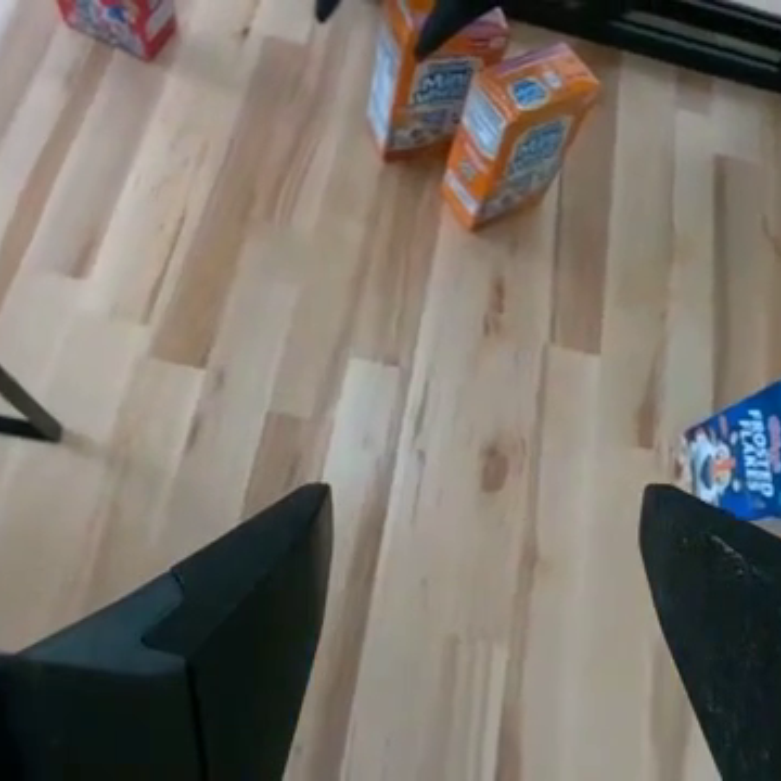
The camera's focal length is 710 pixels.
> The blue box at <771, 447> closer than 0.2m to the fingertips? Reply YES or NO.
NO
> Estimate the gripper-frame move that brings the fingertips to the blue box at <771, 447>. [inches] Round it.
right by 7; down by 4; forward by 10
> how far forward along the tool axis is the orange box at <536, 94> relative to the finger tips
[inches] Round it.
14
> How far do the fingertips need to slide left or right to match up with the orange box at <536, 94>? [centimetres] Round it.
right by 5
